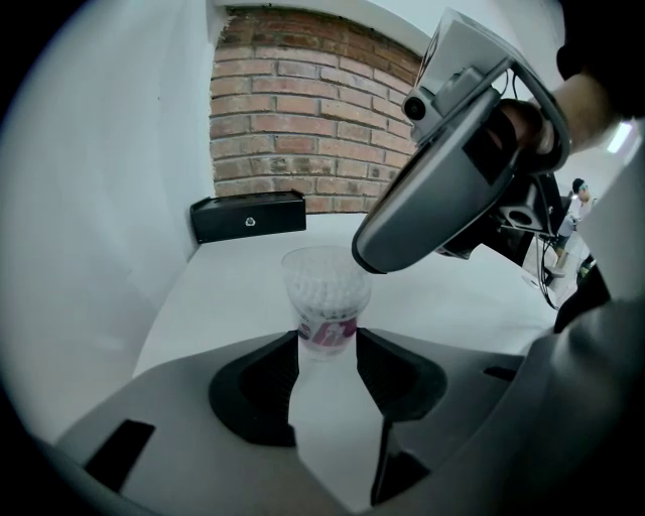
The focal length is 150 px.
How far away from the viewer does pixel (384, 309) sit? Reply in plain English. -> Depth: 16.0 cm.
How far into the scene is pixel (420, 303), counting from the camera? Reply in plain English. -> Depth: 16.8 cm.
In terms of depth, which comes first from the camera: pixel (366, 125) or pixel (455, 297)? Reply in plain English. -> Looks like pixel (455, 297).
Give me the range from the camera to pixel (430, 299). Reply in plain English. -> Pixel (430, 299) sits about 17.3 cm away.
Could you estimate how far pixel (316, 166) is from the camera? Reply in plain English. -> It's 40.6 cm away.
